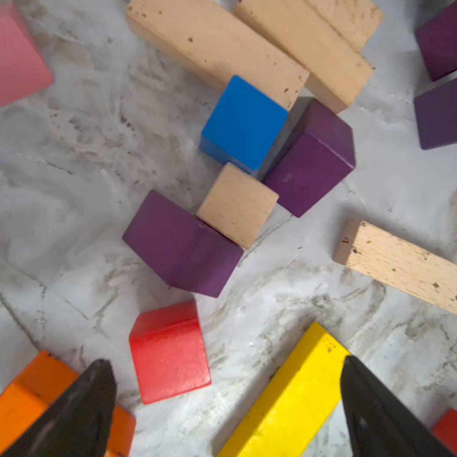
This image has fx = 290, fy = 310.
### How do I get the small plain wooden cube at (239, 202) to the location of the yellow bar at (300, 398)? Answer in camera directions: left/right, up/down, forward/back. Measure in m.
right by 0.030 metres; down by 0.090 metres; forward by 0.009 metres

### Is the small plain wooden cube at (239, 202) narrow enough to fit between gripper fingers opened all the way to 0.01 metres?
no

